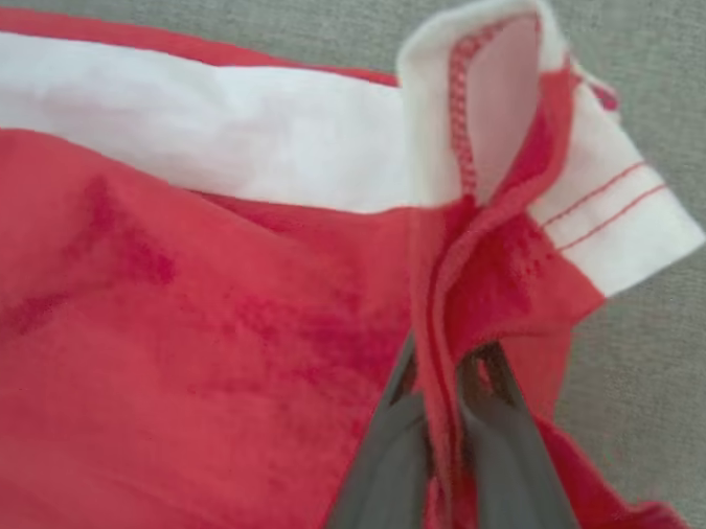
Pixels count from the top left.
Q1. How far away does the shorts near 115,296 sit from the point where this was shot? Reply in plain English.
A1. Roughly 6.5 inches.

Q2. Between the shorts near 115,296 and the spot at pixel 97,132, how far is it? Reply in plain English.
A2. roughly 1.9 inches

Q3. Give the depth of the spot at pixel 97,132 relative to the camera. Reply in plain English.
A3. About 6.5 inches from the camera.

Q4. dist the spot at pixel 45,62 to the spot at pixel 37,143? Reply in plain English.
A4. I get 1.0 inches.

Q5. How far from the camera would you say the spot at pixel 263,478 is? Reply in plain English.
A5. Estimated at 6.0 inches.

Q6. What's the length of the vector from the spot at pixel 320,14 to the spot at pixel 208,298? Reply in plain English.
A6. 3.5 inches or so.

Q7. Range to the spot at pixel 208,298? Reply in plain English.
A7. The depth is 6.2 inches.

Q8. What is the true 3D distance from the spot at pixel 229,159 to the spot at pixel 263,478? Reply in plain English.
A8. My estimate is 3.6 inches.

